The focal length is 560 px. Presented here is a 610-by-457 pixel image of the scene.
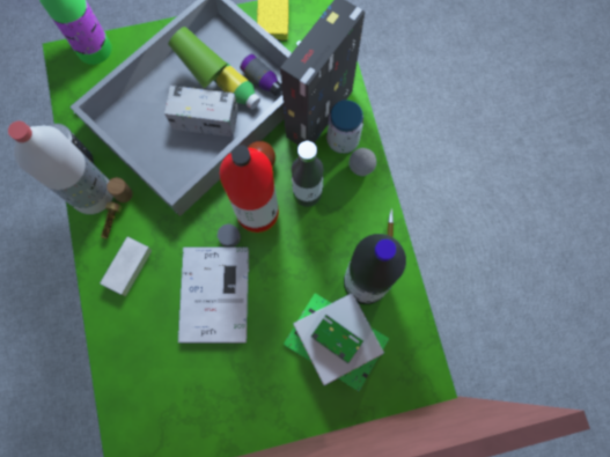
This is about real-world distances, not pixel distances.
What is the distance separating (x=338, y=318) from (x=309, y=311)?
0.282ft

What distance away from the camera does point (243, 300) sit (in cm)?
111.2

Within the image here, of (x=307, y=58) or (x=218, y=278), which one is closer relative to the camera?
(x=307, y=58)

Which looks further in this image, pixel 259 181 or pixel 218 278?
pixel 218 278

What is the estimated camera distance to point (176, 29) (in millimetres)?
1220

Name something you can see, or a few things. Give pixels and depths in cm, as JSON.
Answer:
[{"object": "bottle", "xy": [261, 74], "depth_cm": 120.7}, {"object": "book", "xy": [214, 295], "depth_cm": 111.4}, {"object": "block", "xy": [126, 266], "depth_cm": 111.8}, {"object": "box", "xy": [337, 339], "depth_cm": 99.8}]

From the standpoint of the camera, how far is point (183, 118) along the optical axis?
3.804 ft

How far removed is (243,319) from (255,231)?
183 millimetres

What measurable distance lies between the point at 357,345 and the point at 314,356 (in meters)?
0.086

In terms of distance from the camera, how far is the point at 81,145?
3.753 ft

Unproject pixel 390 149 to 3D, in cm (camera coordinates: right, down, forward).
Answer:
(31.8, -29.2, 209.4)

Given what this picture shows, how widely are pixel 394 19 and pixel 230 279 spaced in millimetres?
1537

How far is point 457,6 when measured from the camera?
225.3 centimetres

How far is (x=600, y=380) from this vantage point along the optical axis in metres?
1.876

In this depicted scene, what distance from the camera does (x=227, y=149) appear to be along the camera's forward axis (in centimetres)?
113.2

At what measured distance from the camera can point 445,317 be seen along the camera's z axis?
1.933m

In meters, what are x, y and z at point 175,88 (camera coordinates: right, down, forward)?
(-0.265, -0.285, 1.163)
